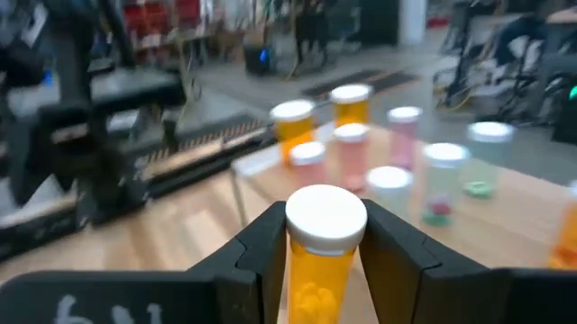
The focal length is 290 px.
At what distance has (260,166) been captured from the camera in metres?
0.352

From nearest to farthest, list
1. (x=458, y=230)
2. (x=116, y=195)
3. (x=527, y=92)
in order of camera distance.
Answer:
(x=458, y=230) → (x=116, y=195) → (x=527, y=92)

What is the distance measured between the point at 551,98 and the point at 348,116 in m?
2.736

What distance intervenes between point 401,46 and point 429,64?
1.230m

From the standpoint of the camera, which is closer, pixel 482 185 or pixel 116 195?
pixel 482 185

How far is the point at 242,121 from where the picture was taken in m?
3.274

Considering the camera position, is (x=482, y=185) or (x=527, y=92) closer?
(x=482, y=185)

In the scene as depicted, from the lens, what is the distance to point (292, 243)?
0.302ft

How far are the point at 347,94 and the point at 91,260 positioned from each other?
46.6cm

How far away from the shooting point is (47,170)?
0.277 meters

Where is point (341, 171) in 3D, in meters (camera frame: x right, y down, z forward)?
(0.051, 0.008, 0.304)

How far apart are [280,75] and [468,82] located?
9.001ft

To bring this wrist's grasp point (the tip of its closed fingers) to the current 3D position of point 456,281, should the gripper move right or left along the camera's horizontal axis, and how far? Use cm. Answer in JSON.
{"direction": "right", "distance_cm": 1.8}

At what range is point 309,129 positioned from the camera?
333 millimetres

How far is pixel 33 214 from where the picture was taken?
569 millimetres

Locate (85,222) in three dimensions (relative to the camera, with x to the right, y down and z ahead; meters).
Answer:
(-0.372, 0.106, 0.518)

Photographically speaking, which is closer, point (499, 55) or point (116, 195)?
point (116, 195)

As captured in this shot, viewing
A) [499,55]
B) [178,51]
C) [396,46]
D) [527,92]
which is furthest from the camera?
[396,46]

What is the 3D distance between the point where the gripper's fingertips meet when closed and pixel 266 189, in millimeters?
205

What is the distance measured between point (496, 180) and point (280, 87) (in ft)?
13.480

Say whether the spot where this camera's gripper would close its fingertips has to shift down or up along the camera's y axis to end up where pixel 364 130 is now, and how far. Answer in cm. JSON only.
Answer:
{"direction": "up", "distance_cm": 5.0}

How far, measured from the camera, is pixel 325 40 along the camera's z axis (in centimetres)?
469.0

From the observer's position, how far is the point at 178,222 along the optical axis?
1.692ft

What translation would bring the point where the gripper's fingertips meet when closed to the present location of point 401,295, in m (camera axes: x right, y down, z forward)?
(0.016, 0.013, -0.040)

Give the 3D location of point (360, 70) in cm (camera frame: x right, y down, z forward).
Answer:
(104.9, -143.9, 449.5)

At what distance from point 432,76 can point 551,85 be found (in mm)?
1733

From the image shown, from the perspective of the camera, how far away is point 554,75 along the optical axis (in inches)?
84.67
